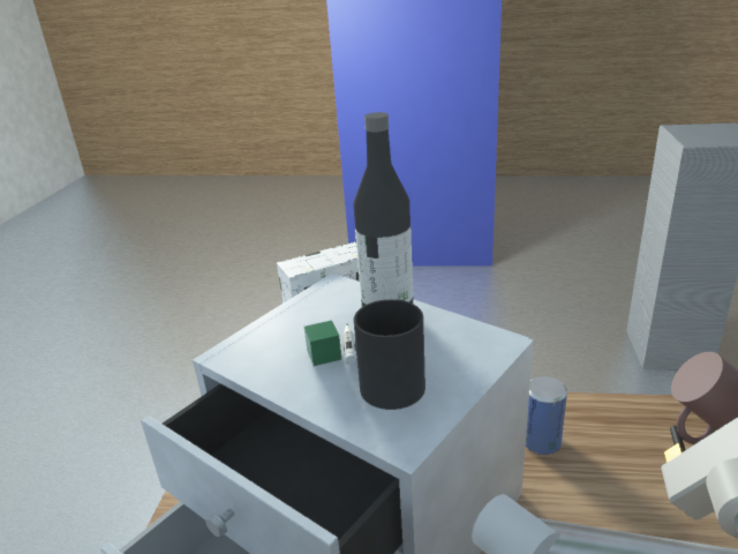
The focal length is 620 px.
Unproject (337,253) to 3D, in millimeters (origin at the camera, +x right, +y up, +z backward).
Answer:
(-56, 42, -1096)

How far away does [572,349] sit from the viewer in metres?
2.401

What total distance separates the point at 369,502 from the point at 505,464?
218mm

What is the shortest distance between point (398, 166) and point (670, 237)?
1.246 m

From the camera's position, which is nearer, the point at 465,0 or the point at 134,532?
the point at 134,532

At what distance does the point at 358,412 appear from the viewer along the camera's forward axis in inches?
29.14

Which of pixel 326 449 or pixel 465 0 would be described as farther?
pixel 465 0

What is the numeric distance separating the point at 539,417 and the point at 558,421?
35 millimetres

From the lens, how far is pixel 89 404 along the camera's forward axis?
2.295 m

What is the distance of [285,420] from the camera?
0.938 meters

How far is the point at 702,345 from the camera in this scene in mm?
2185

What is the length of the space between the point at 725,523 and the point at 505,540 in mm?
290

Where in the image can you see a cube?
(323, 343)

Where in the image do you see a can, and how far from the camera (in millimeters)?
(546, 416), 1010 millimeters

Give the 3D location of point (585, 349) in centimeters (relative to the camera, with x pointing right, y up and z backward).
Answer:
(83.7, -27.9, -239.6)

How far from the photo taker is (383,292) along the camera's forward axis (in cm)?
85.4

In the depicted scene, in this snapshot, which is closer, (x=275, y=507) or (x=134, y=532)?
(x=275, y=507)

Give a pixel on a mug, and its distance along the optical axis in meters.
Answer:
(706, 392), 0.775 meters

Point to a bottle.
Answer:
(382,222)

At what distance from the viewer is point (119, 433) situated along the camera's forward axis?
7.037 feet

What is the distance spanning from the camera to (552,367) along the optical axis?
230.9 cm
